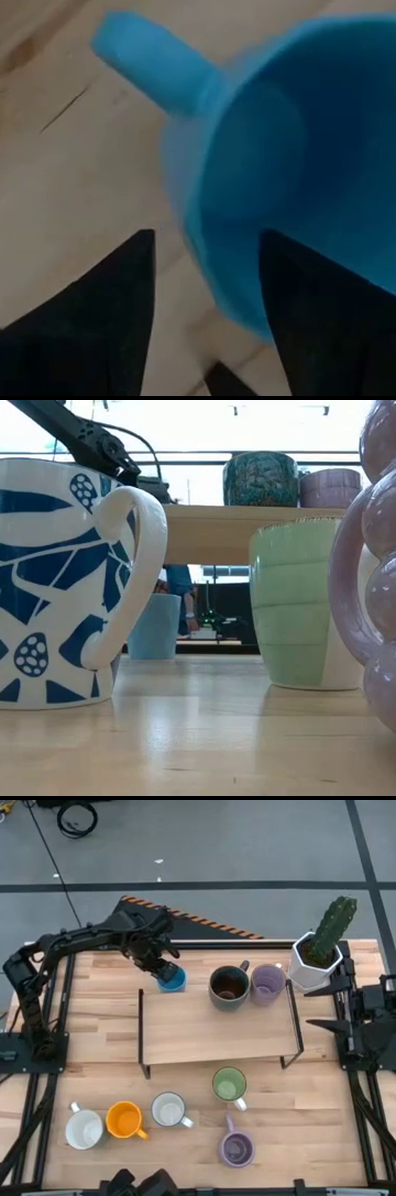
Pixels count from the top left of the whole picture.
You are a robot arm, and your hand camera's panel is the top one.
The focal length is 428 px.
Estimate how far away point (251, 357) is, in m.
0.22
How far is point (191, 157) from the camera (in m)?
0.10
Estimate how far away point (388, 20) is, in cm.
9.5
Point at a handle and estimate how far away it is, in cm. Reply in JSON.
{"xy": [146, 54], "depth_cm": 10.1}
